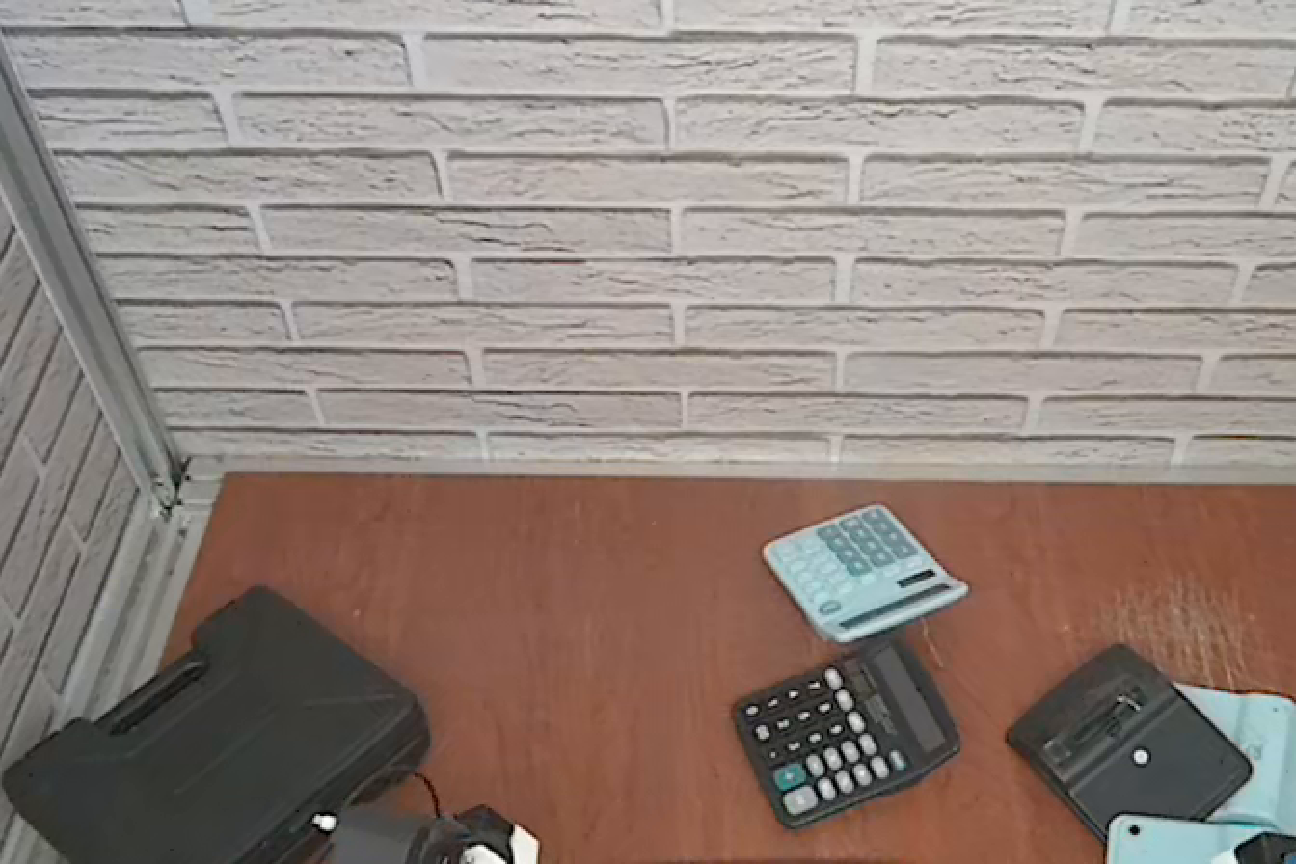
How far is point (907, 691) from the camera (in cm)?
104.9
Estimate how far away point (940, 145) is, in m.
1.026
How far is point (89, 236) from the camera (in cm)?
108.7
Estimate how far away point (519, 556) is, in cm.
117.2
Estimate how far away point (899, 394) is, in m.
1.209
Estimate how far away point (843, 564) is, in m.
1.140
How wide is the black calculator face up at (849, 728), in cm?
14.6
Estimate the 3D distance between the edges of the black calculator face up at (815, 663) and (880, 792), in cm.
11.4
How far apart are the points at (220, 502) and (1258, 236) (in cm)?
89.2
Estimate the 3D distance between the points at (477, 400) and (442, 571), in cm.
16.0
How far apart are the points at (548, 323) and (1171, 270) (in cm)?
50.4
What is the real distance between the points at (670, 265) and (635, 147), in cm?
10.5
